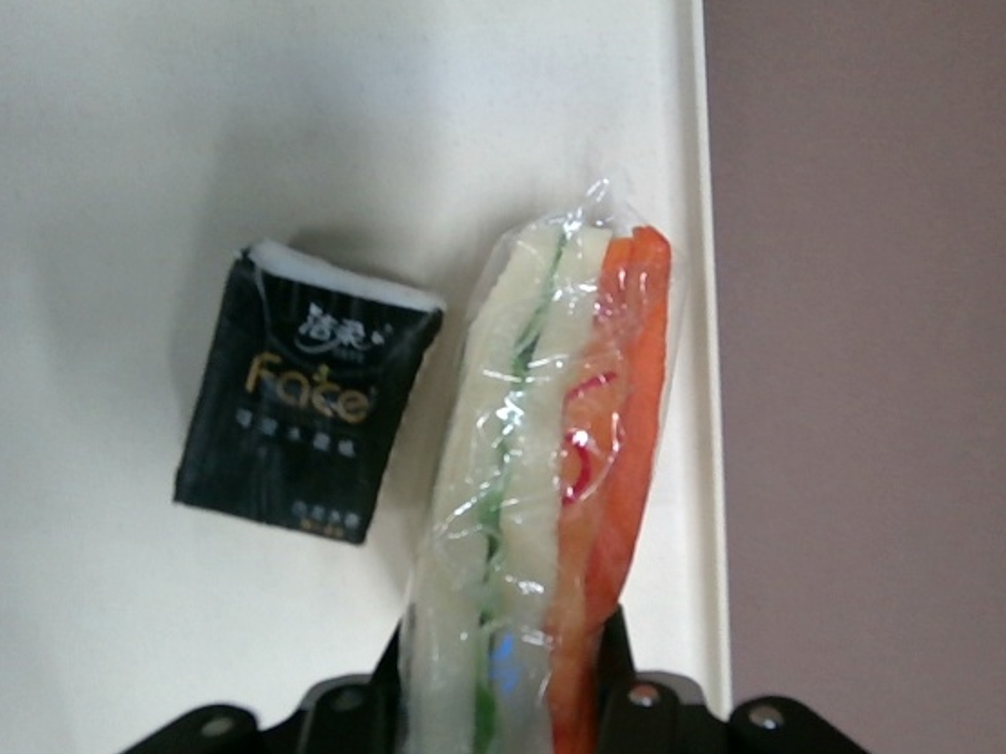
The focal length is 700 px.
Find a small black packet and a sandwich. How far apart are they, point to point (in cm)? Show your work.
Small black packet: pixel (303, 403), depth: about 18.4 cm
Sandwich: pixel (539, 502), depth: about 14.2 cm
Offset in the image plane: about 6.6 cm
Depth offset = 18.4 - 14.2 = 4.2 cm
Total distance = sqrt(offset in the image plane^2 + depth offset^2) = sqrt(6.6^2 + 4.2^2) = 7.8 cm
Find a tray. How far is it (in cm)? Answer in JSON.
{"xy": [138, 122], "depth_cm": 18.9}
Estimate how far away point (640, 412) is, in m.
0.155
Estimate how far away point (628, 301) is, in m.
0.163
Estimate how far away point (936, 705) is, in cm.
28.8
